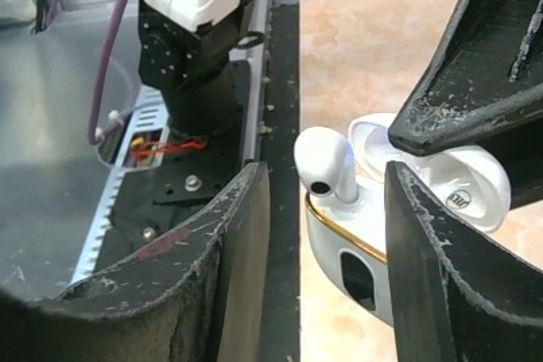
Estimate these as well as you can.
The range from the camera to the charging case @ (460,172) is six inches.
